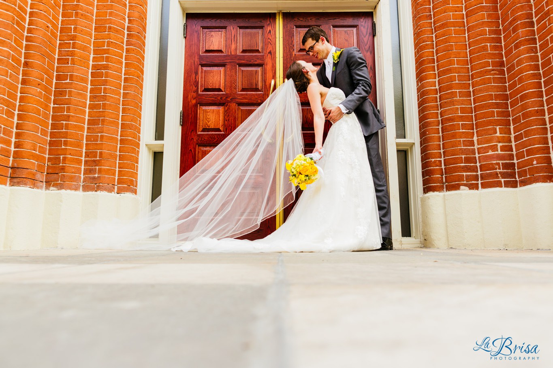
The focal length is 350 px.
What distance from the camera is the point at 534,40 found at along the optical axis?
9.70ft

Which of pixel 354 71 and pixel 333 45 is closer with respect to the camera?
pixel 354 71

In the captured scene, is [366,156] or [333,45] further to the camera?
[333,45]

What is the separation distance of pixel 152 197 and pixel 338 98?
7.16ft

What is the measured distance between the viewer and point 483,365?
17.4 inches

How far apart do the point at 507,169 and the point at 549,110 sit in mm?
559

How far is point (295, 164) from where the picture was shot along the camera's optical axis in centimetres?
275

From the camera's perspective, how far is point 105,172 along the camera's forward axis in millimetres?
3227

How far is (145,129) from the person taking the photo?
142 inches

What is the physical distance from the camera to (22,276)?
0.86 meters

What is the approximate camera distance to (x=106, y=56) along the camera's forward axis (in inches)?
132

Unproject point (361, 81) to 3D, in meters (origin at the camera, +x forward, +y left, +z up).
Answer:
(3.12, -0.77, 0.93)

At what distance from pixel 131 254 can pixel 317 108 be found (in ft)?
6.52

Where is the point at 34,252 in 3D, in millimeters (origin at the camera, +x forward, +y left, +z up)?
(2299, 1614, -458)

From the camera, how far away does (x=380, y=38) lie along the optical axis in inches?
148

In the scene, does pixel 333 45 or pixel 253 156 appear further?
pixel 333 45

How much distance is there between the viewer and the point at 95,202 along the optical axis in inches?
124

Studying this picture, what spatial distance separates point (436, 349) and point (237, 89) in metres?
3.63

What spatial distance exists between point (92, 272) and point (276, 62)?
3281 mm

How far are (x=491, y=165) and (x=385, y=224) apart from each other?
3.49 feet

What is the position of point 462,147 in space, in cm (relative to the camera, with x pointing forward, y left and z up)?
(315, -170, 33)
